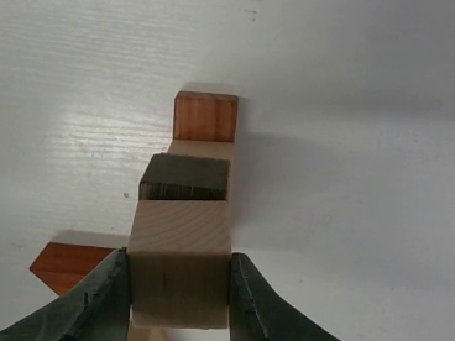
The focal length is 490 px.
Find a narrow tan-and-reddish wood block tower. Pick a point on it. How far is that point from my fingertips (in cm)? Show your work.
Where the fingertips would meet: pixel (180, 264), depth: about 14.9 cm
Narrow tan-and-reddish wood block tower: pixel (184, 177), depth: about 16.9 cm
Forward = object depth - fingertip depth = 16.9 - 14.9 = 2.0 cm
Right of the fingertips: about 0.1 cm
Down from the fingertips: about -2.8 cm
Distance = sqrt(forward^2 + right^2 + down^2) = sqrt(2.0^2 + 0.1^2 + (-2.8)^2) = 3.4 cm
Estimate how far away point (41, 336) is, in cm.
8.3
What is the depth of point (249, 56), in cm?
22.9
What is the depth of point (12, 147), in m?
0.260
